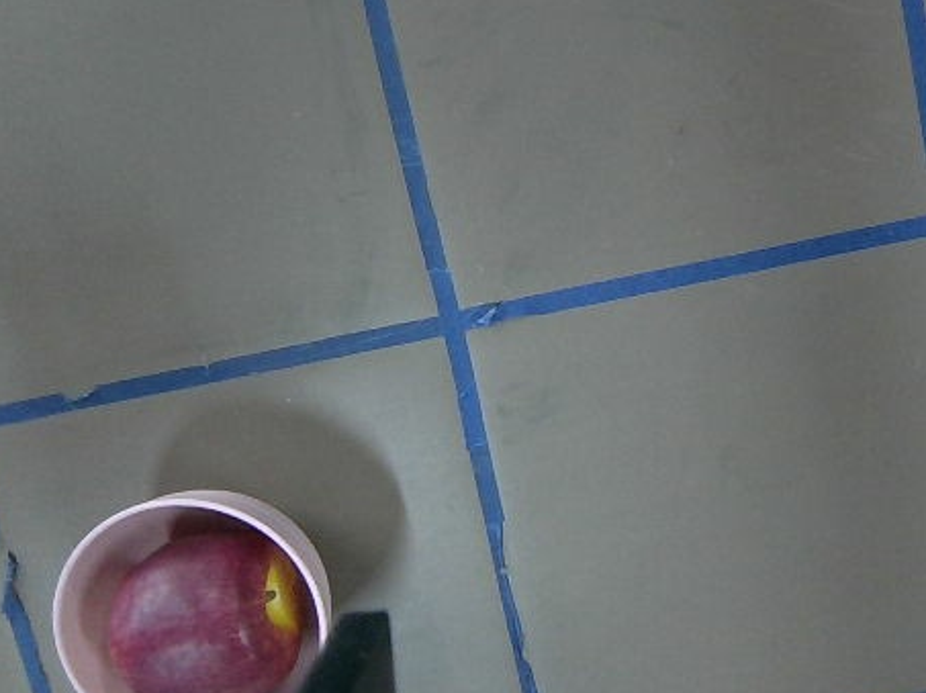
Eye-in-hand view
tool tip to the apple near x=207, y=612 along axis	0.240 meters.
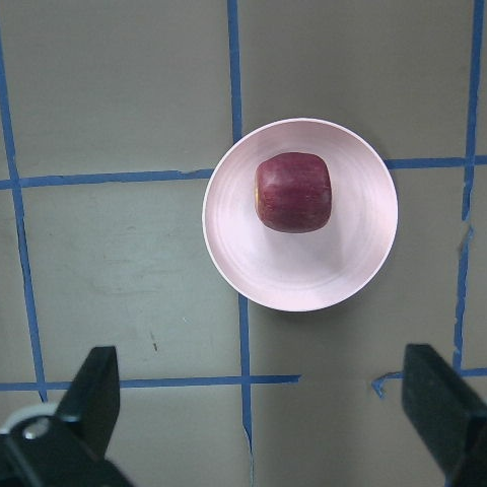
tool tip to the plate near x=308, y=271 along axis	0.349 meters.
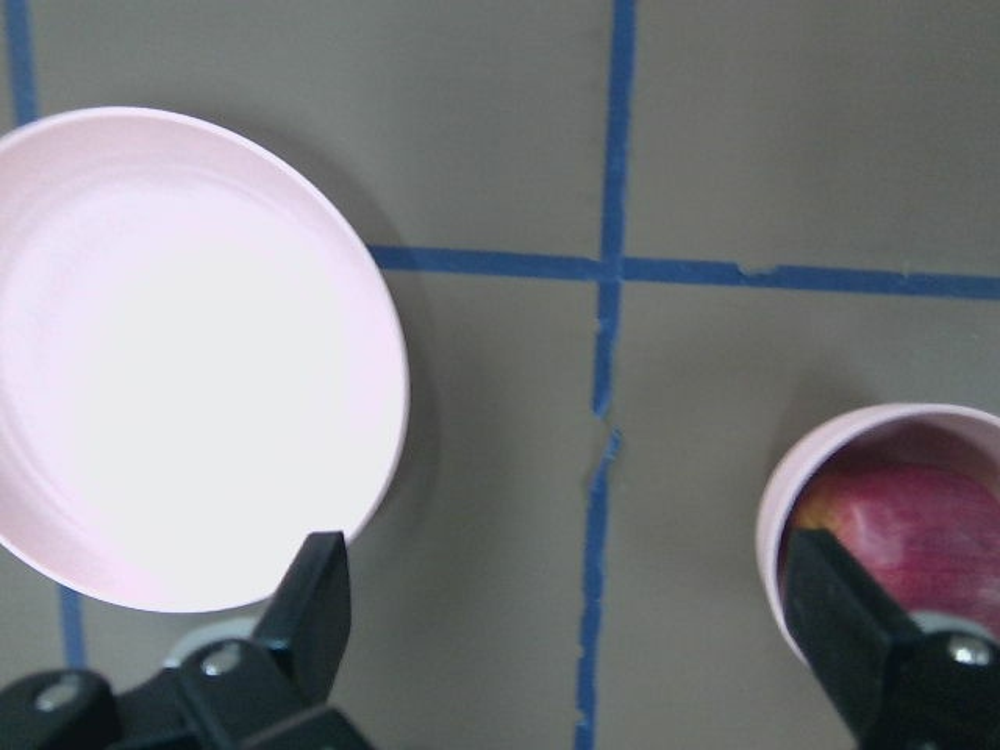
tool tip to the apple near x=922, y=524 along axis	0.111 meters.
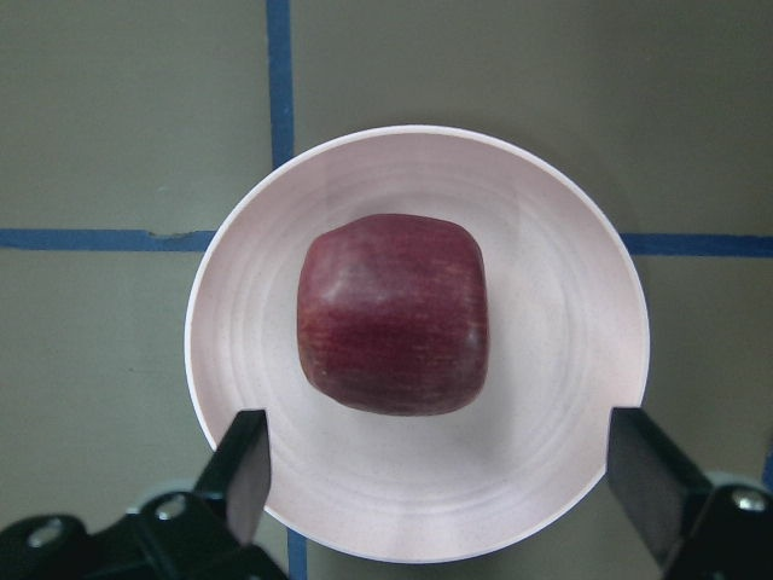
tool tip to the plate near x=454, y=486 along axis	0.103 meters.
